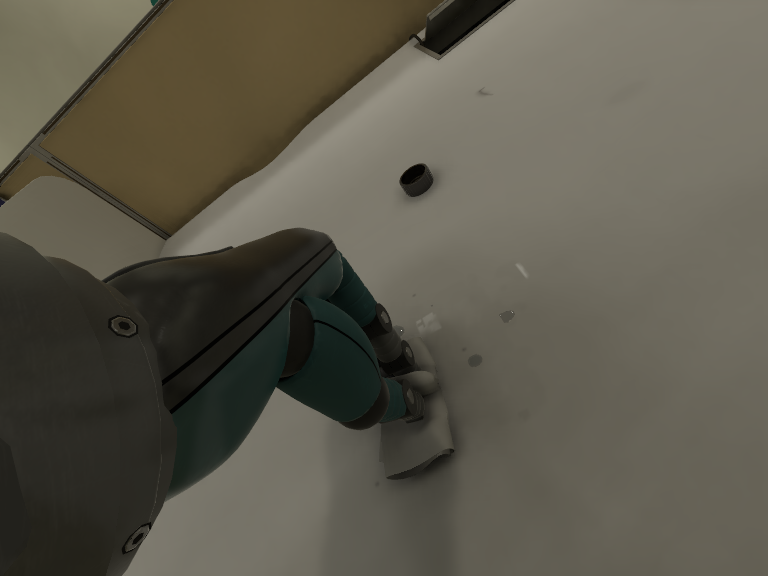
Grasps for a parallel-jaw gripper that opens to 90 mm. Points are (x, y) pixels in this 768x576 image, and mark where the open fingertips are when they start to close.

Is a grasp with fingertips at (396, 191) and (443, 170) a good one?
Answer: Yes

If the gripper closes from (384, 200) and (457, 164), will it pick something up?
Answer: Yes

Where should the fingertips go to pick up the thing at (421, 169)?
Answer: [[395, 199], [443, 167]]

